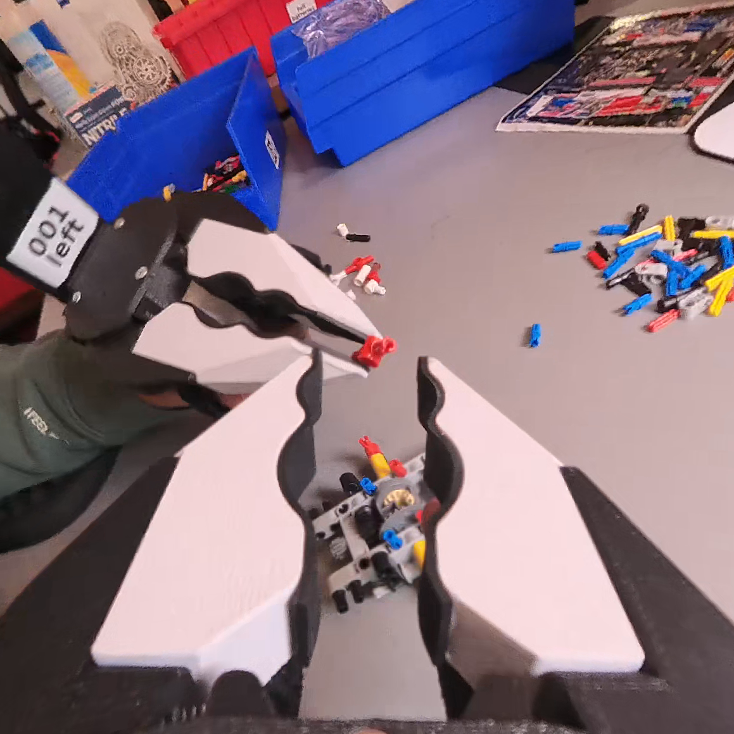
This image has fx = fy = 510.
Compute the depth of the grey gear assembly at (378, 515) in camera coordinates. 0.226 m, roughly.
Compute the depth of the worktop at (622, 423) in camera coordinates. 0.227 m, roughly.
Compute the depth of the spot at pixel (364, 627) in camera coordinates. 0.210 m, roughly.
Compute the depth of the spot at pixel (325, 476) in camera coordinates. 0.276 m, roughly.
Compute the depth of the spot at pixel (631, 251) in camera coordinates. 0.297 m, roughly.
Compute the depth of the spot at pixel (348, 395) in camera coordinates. 0.315 m, roughly.
